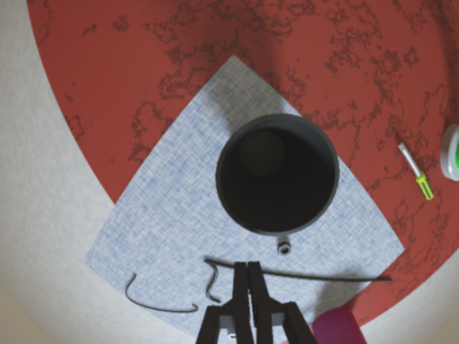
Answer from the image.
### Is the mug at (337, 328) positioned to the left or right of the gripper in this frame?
right

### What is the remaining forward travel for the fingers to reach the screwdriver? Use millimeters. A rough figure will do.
72 mm

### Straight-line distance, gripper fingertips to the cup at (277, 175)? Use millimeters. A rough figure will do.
99 mm

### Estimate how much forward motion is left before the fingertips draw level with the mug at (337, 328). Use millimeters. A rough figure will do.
45 mm

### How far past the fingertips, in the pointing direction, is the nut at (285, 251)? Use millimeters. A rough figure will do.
87 mm

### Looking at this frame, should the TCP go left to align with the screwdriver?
no

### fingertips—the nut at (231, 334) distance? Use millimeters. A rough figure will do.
246 mm

